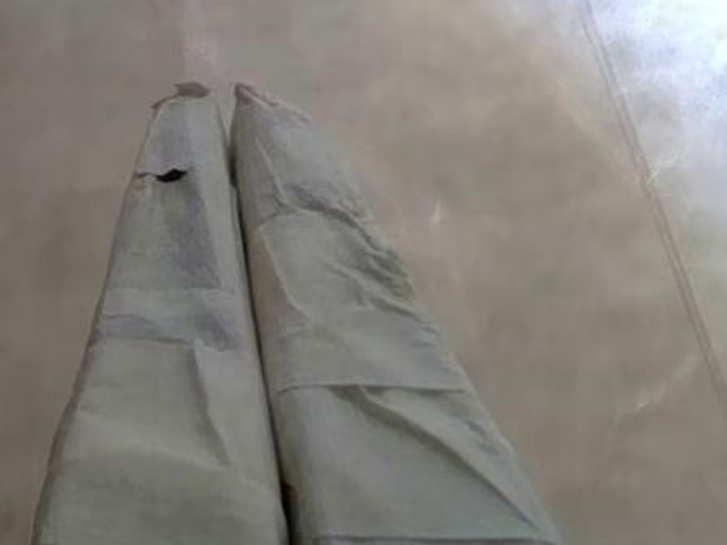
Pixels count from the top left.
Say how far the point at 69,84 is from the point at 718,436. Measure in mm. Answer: about 716mm
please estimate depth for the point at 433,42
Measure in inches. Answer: about 49.1in
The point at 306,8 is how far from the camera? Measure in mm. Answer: about 1264mm
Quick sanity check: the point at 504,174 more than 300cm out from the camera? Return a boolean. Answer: false
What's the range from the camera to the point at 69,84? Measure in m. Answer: about 1.132m
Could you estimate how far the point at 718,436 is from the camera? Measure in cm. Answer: about 95.4cm
